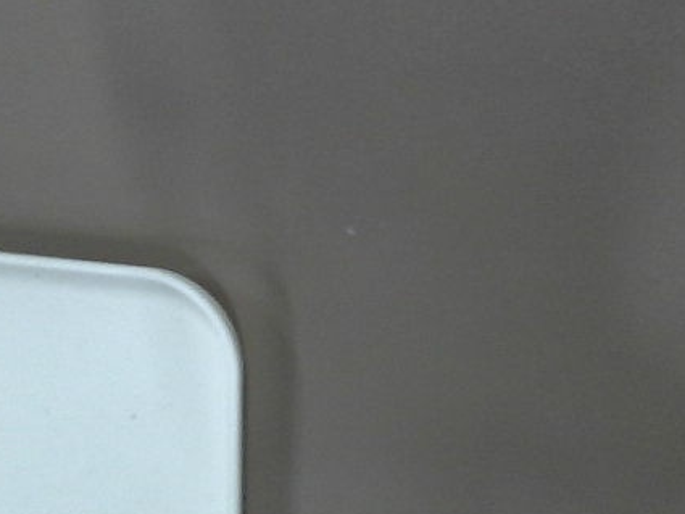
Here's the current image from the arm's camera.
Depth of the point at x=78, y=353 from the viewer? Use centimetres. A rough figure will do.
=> Estimated at 28 centimetres.
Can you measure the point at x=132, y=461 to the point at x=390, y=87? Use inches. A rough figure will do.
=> Straight line: 7 inches.
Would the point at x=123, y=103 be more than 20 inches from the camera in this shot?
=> No
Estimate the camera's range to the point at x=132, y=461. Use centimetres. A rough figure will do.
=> About 28 centimetres from the camera.
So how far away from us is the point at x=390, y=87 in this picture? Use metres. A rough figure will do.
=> I'd estimate 0.23 metres.
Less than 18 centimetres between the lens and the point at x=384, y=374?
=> No
